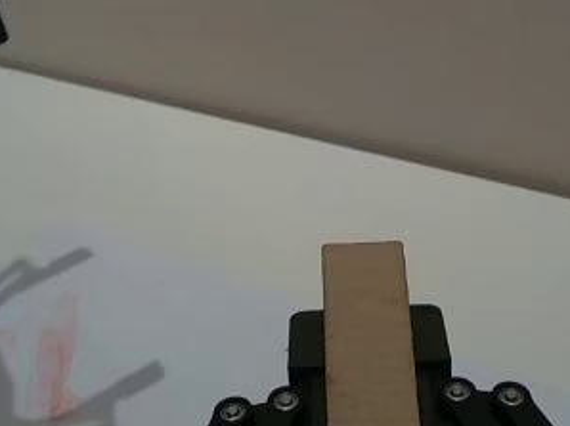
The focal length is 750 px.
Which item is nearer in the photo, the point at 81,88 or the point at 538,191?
the point at 538,191

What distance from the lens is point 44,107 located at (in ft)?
1.65

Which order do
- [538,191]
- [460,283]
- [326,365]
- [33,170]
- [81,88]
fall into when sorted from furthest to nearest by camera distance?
1. [81,88]
2. [33,170]
3. [538,191]
4. [460,283]
5. [326,365]

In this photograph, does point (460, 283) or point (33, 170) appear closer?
point (460, 283)

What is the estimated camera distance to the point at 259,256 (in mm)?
382

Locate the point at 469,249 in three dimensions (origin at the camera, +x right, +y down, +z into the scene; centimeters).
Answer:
(9.1, 1.8, 36.9)

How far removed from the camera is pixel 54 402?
0.33 meters

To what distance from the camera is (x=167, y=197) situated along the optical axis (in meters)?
0.42

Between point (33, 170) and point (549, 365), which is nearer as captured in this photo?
point (549, 365)

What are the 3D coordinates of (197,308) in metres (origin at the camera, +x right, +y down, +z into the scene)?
(-0.040, 0.044, 0.360)

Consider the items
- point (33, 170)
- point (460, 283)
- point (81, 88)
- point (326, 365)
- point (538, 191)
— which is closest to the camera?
point (326, 365)

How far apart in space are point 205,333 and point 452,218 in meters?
0.14

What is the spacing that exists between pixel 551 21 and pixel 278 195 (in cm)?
17.0

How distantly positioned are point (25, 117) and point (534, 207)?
0.32 metres

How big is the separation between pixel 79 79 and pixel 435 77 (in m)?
0.26

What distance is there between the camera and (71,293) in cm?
37.6

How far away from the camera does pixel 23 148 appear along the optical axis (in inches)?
18.49

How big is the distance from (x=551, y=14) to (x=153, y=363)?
9.39 inches

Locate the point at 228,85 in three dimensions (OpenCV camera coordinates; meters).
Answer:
(-0.035, -0.080, 0.466)

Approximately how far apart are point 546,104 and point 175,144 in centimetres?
21.9

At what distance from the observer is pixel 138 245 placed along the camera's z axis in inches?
15.60

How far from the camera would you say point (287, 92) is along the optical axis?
0.44 meters

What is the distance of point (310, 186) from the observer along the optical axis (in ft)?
1.38
